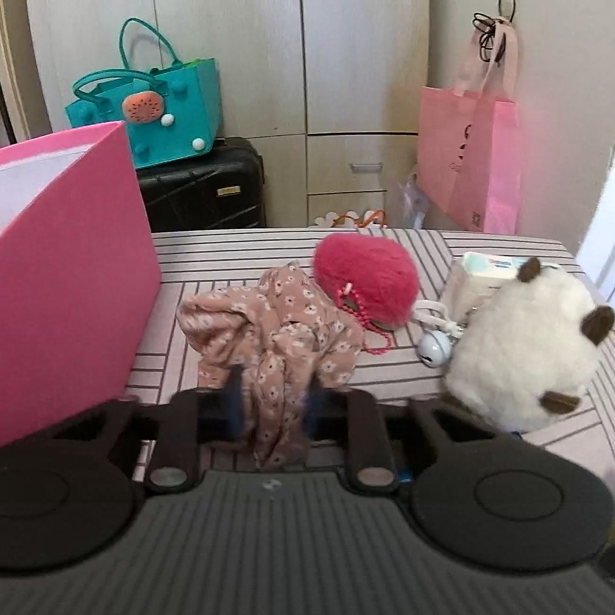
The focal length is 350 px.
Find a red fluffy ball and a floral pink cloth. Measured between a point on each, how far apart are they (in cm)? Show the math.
Red fluffy ball: pixel (364, 279), depth ≈ 17.8 cm
Floral pink cloth: pixel (265, 331), depth ≈ 15.5 cm
Gap in the image plane ≈ 5.6 cm
Depth gap = 17.8 − 15.5 = 2.3 cm
Straight-line distance = √(gap in the image plane² + depth gap²) = √(5.6² + 2.3²) = 6.1 cm
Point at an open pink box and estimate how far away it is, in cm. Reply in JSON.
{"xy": [29, 308], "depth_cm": 9.6}
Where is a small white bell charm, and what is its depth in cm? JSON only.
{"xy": [433, 348], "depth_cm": 16.6}
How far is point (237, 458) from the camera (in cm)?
14.4
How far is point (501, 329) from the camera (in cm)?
12.5
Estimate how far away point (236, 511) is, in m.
0.048
